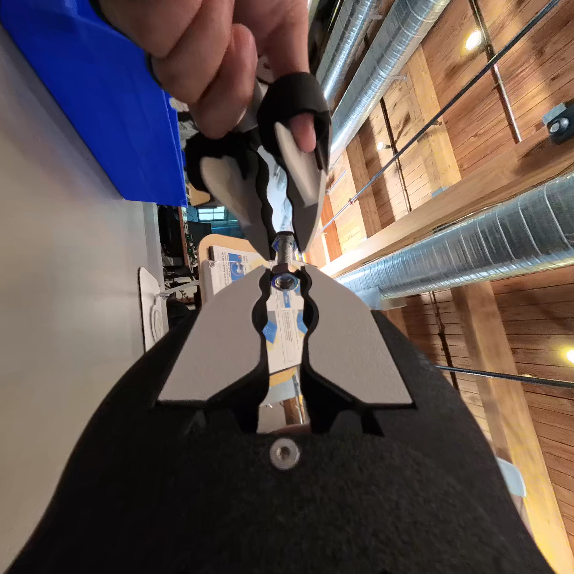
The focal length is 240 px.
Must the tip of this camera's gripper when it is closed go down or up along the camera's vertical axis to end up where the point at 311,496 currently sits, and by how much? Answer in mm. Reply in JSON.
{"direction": "down", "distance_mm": 47}

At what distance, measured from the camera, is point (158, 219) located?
8.490 ft

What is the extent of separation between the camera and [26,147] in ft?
0.62

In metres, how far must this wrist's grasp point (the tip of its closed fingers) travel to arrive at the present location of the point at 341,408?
0.09

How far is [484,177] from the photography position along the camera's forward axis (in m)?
1.81

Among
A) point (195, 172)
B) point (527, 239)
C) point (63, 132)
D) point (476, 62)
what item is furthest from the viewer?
point (476, 62)

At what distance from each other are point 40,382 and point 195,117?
212mm

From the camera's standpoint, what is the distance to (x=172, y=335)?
0.08 meters

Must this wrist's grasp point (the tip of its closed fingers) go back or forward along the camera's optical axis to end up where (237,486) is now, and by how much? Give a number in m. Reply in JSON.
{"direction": "back", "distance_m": 0.099}

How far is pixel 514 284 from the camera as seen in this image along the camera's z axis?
7.132 ft

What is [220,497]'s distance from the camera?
4.3 centimetres

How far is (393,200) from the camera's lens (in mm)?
3421

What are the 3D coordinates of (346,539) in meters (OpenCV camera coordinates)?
(0.010, 0.041, 0.039)

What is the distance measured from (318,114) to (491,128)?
10.141ft

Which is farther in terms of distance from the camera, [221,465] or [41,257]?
[41,257]

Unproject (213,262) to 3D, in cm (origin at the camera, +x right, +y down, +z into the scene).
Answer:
(-14.4, -4.9, 46.9)

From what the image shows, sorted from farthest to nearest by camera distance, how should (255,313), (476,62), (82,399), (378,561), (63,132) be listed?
(476,62), (63,132), (82,399), (255,313), (378,561)

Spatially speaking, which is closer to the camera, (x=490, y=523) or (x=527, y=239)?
(x=490, y=523)

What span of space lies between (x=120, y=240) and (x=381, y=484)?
1.479 ft

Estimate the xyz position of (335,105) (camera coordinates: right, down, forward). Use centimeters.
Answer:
(79.6, -299.3, 396.9)

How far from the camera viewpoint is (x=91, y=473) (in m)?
0.05

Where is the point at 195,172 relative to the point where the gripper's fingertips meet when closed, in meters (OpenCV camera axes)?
(-0.061, -0.067, 0.017)

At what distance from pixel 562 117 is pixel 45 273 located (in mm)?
2216

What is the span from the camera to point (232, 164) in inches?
6.43

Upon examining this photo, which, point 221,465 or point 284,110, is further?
point 284,110

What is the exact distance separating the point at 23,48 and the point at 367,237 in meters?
3.75

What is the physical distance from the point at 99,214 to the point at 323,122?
0.31 m
